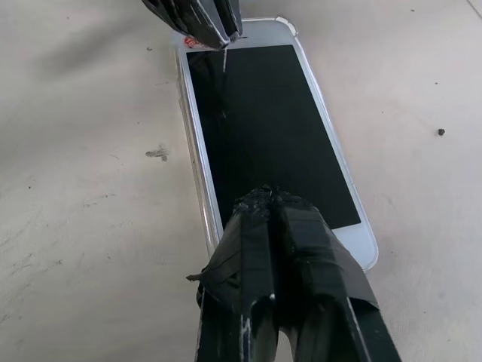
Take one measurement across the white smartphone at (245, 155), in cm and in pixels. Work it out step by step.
Physical span ≈ 6.1 cm
Endpoints: (193, 165), (337, 138)
Apparent span = √((337 - 193)² + (165 - 138)²) = 147 px
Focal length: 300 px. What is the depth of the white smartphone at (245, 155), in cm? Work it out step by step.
Distance from the camera = focal length · physical span / apparent span = 300 · 6.1 / 147 = 12.4 cm
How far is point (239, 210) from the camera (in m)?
0.078
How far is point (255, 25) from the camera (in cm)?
13.9
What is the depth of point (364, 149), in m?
0.128
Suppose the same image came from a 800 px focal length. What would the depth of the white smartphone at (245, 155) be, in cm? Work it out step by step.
Distance from the camera = focal length · physical span / apparent span = 800 · 6.1 / 147 = 33.2 cm
